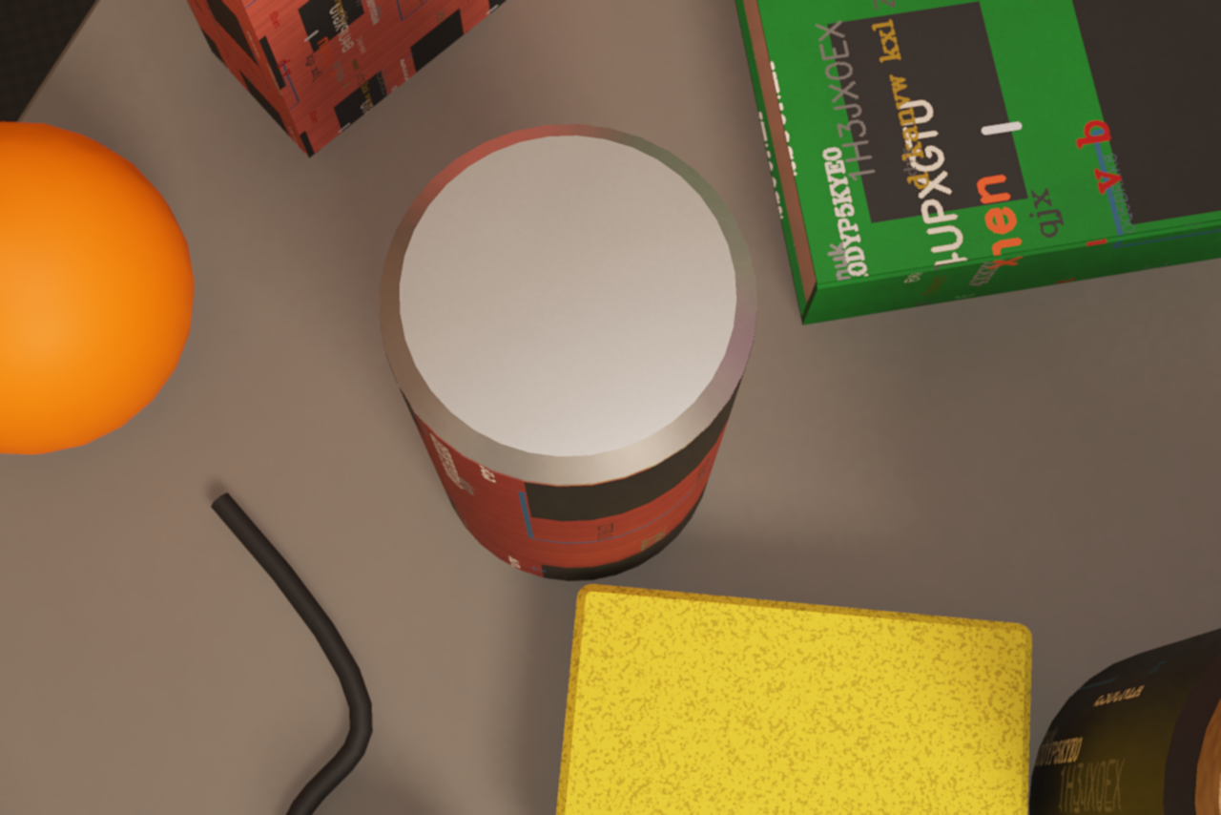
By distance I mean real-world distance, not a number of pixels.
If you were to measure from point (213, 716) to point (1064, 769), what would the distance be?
0.193 m

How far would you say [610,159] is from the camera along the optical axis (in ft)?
0.938

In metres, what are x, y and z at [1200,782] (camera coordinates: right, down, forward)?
(0.100, 0.064, 0.276)

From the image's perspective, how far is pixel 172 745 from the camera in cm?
37.9

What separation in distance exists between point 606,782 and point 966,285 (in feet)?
0.486

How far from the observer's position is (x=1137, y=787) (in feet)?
0.980

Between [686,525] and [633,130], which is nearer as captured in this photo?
[686,525]

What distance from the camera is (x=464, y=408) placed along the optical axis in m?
0.274

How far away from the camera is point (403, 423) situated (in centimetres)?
39.9

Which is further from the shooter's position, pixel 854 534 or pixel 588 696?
pixel 854 534

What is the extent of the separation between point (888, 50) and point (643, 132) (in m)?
0.066

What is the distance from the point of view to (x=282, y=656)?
38.5 centimetres

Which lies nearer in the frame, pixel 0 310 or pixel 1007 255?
pixel 0 310

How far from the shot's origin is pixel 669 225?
0.283 meters

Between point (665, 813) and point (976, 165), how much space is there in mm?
167

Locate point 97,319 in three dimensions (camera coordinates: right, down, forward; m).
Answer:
(-0.109, -0.019, 0.344)

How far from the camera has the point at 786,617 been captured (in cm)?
36.2
